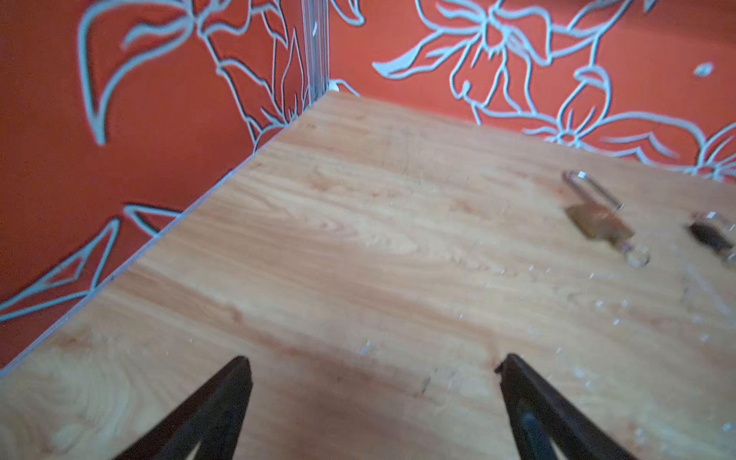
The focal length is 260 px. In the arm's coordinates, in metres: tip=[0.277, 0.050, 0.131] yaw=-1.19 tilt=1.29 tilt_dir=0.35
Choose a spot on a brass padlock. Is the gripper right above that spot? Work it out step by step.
Brass padlock: at (596, 219)
Where the gripper would land: (353, 434)
Offset right in the picture: about 0.285 m
Offset up in the picture: about 0.195 m
Picture right, in the arm's axes = (cos(yaw), sin(yaw)) = (cos(-1.19), sin(-1.19)) = (0.372, -0.928)
Picture up, in the arm's axes = (-sin(yaw), cos(yaw)) = (0.928, 0.372)
Move = offset right * picture right + offset up * picture up = 0.285 * (0.372, -0.928) + 0.195 * (0.928, 0.372) = (0.287, -0.192) m
New position = tip + move = (0.277, 0.050) + (0.287, -0.192) = (0.564, -0.142) m
Length of the move = sqrt(0.287^2 + (-0.192)^2) = 0.345 m
Lined up (within 0.02 m)? 0.345 >= 0.02, so no
